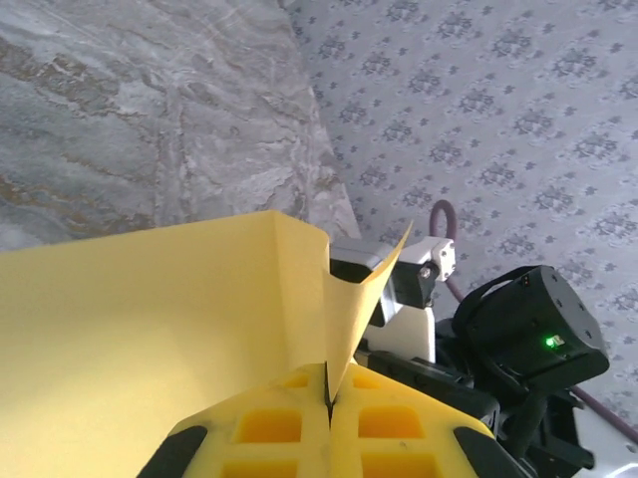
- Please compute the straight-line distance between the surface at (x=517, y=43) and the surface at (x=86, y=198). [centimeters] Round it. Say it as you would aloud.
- Fifty-seven centimetres.
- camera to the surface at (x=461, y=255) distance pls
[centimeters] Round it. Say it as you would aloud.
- Sixty-five centimetres.
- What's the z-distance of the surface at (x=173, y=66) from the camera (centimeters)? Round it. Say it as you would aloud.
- Thirty-nine centimetres.
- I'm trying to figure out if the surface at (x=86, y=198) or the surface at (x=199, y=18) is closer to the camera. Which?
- The surface at (x=86, y=198).
